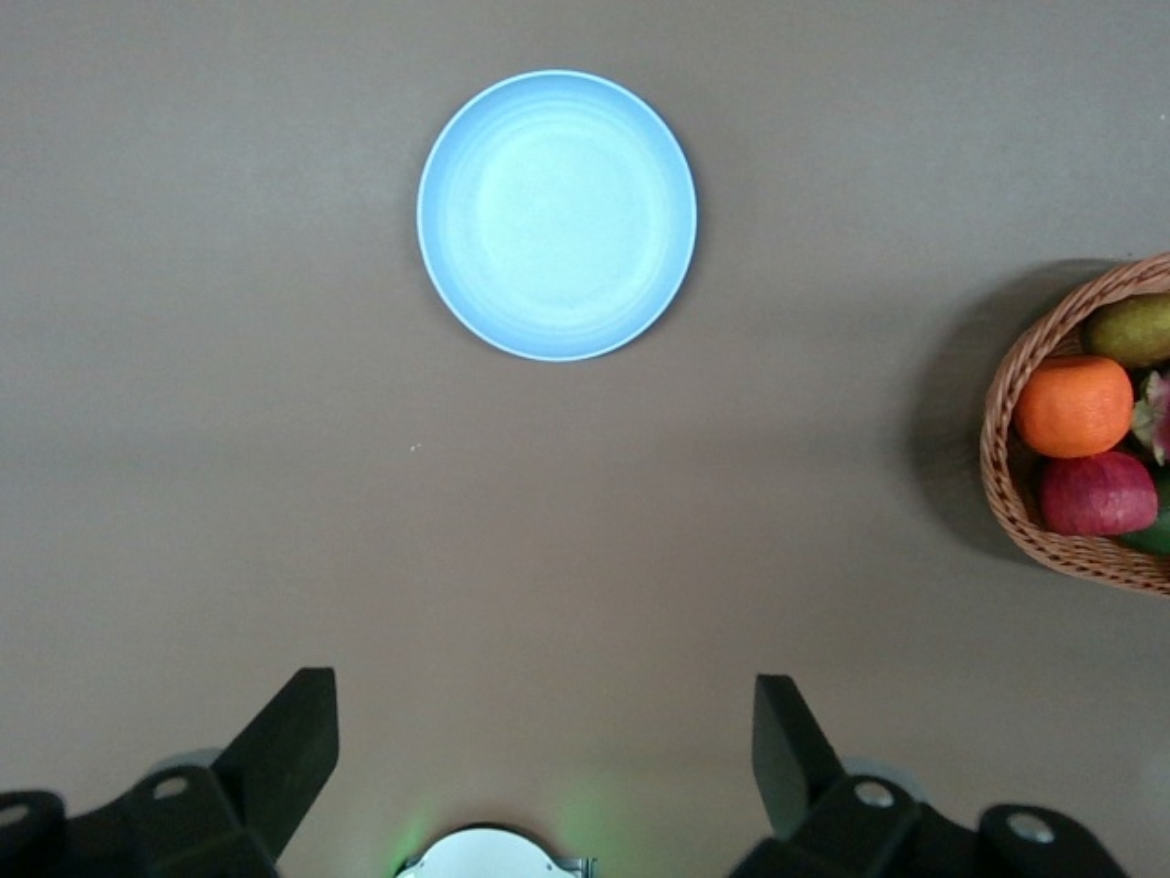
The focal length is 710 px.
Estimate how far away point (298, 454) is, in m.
0.585
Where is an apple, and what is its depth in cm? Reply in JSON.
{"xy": [1099, 492], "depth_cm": 49.3}
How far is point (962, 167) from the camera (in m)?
0.511
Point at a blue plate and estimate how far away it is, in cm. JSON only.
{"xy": [558, 214], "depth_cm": 52.2}
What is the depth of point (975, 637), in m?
0.623
